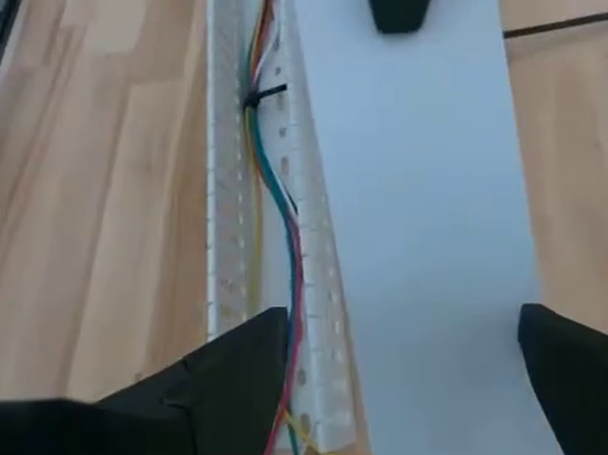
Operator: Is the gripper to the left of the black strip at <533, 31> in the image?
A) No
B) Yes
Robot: B)
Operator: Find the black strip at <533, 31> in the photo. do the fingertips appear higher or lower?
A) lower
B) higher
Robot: A)
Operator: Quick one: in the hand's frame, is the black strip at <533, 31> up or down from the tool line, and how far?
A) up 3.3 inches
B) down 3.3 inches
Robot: A)
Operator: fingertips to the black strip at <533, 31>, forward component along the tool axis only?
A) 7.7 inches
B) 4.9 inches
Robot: A)
